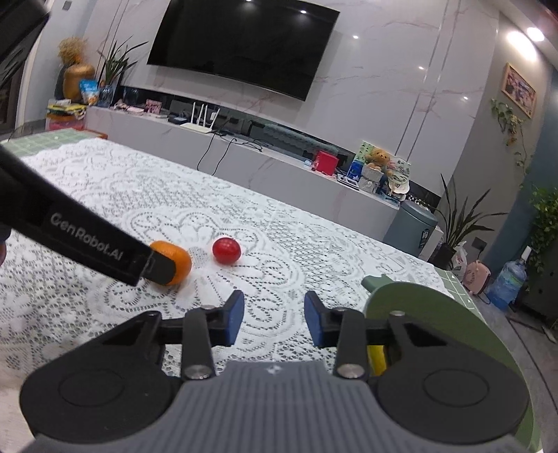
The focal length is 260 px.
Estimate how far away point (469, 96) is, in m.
1.325
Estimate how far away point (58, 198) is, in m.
0.062
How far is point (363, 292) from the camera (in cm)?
34.0
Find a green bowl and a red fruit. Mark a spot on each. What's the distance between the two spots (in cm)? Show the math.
Green bowl: pixel (419, 307), depth ≈ 22.2 cm
Red fruit: pixel (227, 250), depth ≈ 28.3 cm
Difference in the image plane ≈ 20.1 cm
Depth difference = 28.3 - 22.2 = 6.1 cm
Straight-line distance = √(difference in the image plane² + depth difference²) = √(20.1² + 6.1²) = 21.0 cm
